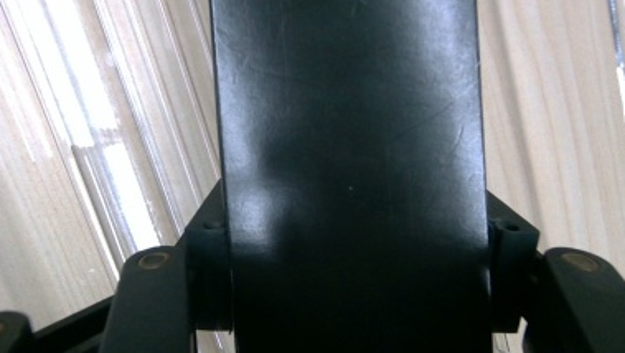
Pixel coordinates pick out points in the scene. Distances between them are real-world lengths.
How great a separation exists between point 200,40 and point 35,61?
2.33 inches

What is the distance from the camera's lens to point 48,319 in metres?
0.138

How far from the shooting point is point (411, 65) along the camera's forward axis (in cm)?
6.7

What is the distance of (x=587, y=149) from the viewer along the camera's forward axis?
0.553ft

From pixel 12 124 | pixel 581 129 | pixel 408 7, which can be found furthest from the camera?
pixel 581 129

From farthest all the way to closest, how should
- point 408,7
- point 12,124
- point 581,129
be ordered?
point 581,129, point 12,124, point 408,7

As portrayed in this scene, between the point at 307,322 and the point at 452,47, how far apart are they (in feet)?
0.195

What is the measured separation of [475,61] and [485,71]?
0.338ft

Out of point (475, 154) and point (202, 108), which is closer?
point (475, 154)

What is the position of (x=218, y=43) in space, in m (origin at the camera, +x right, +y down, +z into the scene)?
(-0.018, -0.025, 0.067)

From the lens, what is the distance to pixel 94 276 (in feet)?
0.457

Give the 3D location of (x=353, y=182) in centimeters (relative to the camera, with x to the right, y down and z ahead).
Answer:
(0.8, 0.1, 6.8)

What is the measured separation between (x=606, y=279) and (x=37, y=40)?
17.8 centimetres

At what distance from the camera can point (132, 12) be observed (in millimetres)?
132

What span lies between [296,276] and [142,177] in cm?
9.5

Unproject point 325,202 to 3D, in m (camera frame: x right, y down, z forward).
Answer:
(0.003, 0.005, 0.069)

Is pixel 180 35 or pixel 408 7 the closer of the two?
pixel 408 7

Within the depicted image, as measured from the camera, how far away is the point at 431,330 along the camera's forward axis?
7.0 centimetres

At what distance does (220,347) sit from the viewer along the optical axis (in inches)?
5.64

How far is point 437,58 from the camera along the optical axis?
67 mm

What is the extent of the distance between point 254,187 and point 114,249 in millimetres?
100

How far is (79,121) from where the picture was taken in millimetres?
133

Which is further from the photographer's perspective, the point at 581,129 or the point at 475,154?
the point at 581,129
